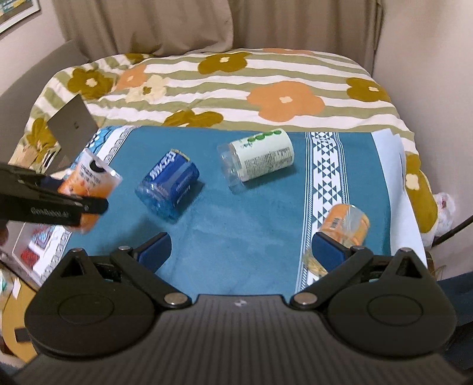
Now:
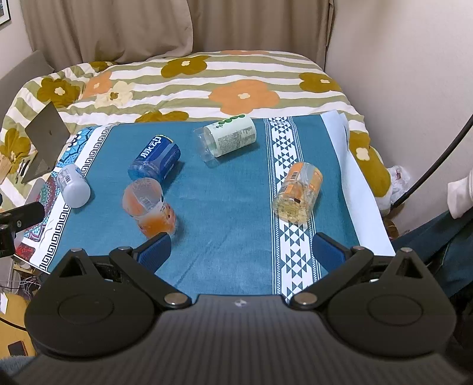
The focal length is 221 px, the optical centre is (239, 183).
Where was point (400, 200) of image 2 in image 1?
[444, 236]
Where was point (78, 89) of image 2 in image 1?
[111, 81]
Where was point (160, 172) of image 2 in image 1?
[171, 197]
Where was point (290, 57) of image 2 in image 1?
[336, 59]
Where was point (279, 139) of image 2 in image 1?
[322, 163]
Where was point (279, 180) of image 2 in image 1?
[316, 218]
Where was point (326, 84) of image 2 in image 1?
[374, 92]
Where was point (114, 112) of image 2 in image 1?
[145, 108]
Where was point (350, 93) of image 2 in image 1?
[400, 104]
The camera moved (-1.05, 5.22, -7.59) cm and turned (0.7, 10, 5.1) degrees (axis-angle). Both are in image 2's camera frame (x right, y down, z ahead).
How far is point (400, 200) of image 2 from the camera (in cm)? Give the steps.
In image 1: (444, 236)
Lens distortion: too large to triangulate
Estimated depth ≈ 56.4 cm
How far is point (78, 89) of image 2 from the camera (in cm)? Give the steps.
In image 1: (111, 81)
Lens distortion: too large to triangulate
Estimated depth ≈ 103.0 cm
